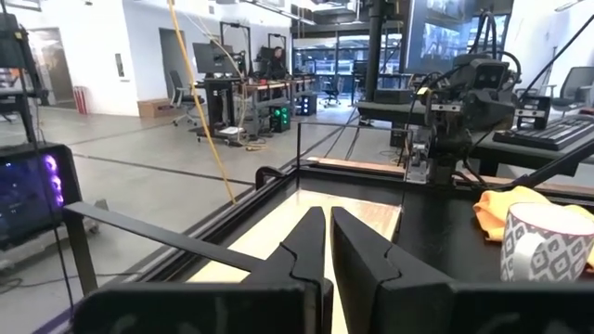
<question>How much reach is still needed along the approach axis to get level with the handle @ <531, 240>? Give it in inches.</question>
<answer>7.4 inches</answer>
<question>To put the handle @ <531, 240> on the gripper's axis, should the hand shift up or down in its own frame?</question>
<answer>Down</answer>
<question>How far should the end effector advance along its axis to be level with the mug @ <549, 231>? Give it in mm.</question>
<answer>178 millimetres</answer>
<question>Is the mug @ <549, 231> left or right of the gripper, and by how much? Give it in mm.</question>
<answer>255 millimetres to the right</answer>
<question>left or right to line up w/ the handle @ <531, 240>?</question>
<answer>Right</answer>
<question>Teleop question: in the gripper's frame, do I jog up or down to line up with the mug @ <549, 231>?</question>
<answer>Down</answer>
